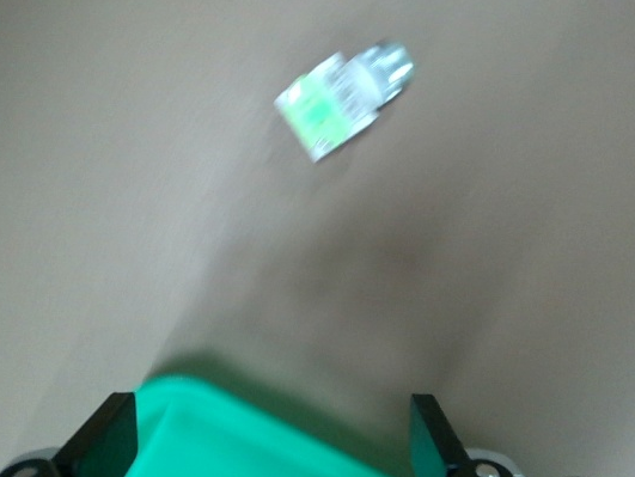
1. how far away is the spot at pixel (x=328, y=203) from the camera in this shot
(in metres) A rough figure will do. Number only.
0.26
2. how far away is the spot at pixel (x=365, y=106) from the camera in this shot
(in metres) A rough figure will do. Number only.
0.23
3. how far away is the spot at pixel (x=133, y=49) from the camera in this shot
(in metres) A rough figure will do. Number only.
0.24
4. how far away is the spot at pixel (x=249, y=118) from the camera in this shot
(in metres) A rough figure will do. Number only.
0.25
